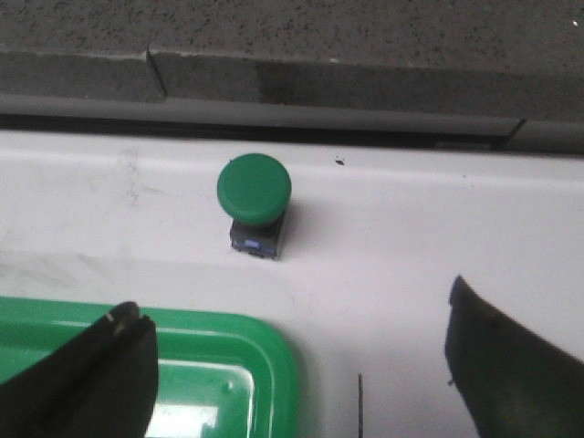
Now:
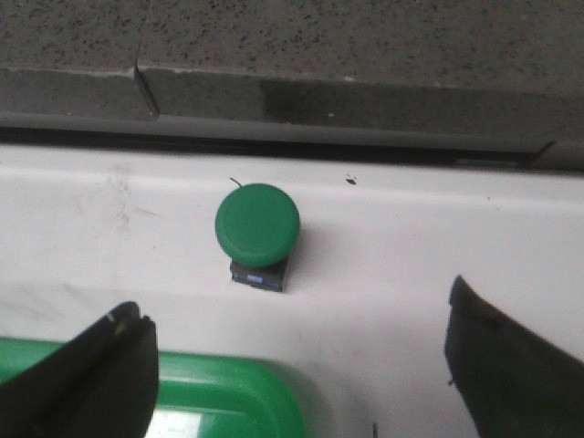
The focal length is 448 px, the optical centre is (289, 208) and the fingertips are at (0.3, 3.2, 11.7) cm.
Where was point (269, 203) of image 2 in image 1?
[264, 169]
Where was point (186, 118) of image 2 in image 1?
[190, 100]
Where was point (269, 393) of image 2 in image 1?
[266, 344]
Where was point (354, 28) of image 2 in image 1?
[339, 17]
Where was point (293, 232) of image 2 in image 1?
[287, 193]
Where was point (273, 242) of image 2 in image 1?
[269, 201]
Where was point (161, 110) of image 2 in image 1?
[169, 93]
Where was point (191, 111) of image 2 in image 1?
[195, 93]
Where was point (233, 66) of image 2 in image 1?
[233, 50]
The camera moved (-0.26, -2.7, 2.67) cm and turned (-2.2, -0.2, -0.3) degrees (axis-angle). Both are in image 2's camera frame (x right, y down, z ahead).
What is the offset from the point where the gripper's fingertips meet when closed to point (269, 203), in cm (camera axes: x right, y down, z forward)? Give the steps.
Match in image 1: (264, 169)
Lens distortion: small
With the camera's turn undone = (264, 169) rotated by (2.2, 0.2, 0.3) degrees = (266, 151)
Parallax in y = 151 − 203 = -52 px
Pixels from centre = 151 − 208 = -57 px
Depth = (focal length × move down − pixels from centre × move ahead) ÷ parallax = (448 × (-2.7) − (-57) × 2.67) ÷ (-52) = (-1209.6 − (-152.19)) ÷ (-52) = -1057.41 ÷ (-52) = 20.3 cm
Right of the camera = (x − centre x) × depth ÷ focal length = (269 − 289) × 20.3 ÷ 448 = -0.9 cm
Down from the camera = (y − centre y) × depth ÷ focal length = (203 − 208) × 20.3 ÷ 448 = -0.2 cm
From the fingertips = (right, down, depth) − fingertips = (-0.9, -0.2, 20.3) − (0.3, 3.2, 11.7) = (-1.2, -3.4, 8.6) cm
Would closing now pinch that exact spot? no
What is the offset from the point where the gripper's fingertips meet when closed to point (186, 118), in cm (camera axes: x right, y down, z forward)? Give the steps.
Match in image 1: (190, 100)
Lens distortion: small
With the camera's turn undone = (190, 100) rotated by (2.2, 0.2, 0.3) degrees = (191, 81)
Parallax in y = 81 − 118 = -37 px
Pixels from centre = 81 − 208 = -127 px
Depth = (focal length × move down − pixels from centre × move ahead) ÷ parallax = (448 × (-2.7) − (-127) × 2.67) ÷ (-37) = (-1209.6 − (-339.09)) ÷ (-37) = -870.51 ÷ (-37) = 23.5 cm
Right of the camera = (x − centre x) × depth ÷ focal length = (186 − 289) × 23.5 ÷ 448 = -5.4 cm
Down from the camera = (y − centre y) × depth ÷ focal length = (118 − 208) × 23.5 ÷ 448 = -4.7 cm
From the fingertips = (right, down, depth) − fingertips = (-5.4, -4.7, 23.5) − (0.3, 3.2, 11.7) = (-5.7, -7.9, 11.8) cm
Would closing now pinch that exact spot? no
